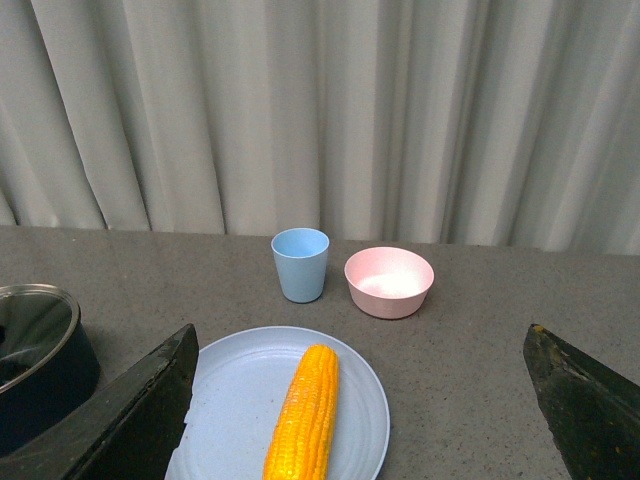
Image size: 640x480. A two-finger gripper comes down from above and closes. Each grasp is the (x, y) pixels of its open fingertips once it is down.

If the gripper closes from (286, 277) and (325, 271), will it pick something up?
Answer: No

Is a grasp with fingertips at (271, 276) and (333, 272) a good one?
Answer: Yes

